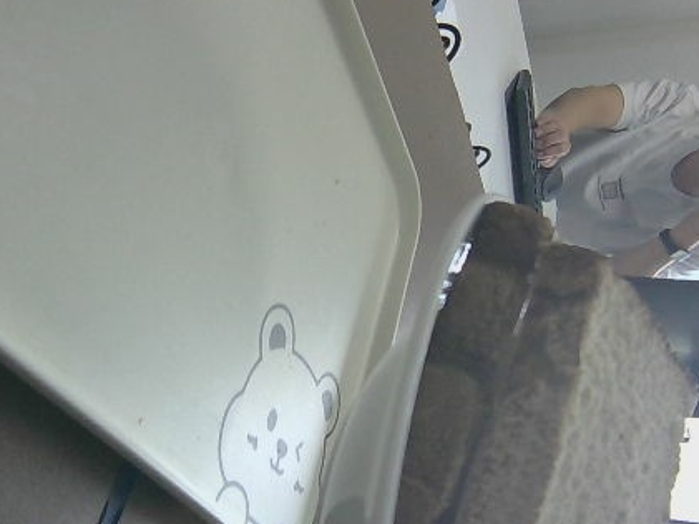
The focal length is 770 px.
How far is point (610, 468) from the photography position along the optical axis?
165 millimetres

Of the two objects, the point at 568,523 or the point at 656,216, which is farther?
the point at 656,216

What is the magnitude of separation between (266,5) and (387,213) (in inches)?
7.03

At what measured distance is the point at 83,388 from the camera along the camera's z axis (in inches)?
9.31

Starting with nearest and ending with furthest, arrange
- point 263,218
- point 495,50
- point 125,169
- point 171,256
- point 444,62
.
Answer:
point 125,169
point 171,256
point 263,218
point 444,62
point 495,50

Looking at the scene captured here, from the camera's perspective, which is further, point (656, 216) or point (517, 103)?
point (656, 216)

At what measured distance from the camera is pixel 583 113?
1.59 metres

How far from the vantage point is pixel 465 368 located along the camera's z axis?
6.38 inches

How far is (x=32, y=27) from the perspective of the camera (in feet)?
0.72

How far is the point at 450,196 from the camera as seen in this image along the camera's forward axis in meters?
0.64

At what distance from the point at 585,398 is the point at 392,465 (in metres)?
0.04

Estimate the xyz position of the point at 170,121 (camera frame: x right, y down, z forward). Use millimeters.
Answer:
(-66, -51, 281)

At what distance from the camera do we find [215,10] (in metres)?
0.31

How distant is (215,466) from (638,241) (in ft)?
5.21

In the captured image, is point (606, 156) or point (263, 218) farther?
point (606, 156)

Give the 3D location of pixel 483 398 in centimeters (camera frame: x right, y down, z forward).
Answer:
(2.7, 2.8, 15.7)

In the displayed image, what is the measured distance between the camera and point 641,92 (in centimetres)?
167.9

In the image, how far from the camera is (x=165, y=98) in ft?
0.92

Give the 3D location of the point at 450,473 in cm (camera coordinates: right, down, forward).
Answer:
(2.0, 4.1, 15.0)

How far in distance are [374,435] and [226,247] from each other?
17.4 cm

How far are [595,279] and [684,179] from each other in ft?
5.46

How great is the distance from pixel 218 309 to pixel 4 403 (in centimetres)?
11.2

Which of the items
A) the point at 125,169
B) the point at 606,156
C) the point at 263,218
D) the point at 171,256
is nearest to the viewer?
the point at 125,169
